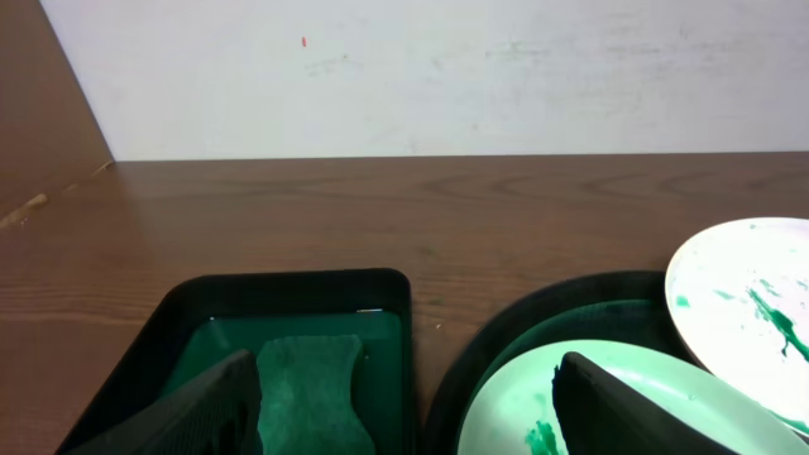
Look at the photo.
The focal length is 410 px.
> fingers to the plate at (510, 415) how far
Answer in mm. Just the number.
186
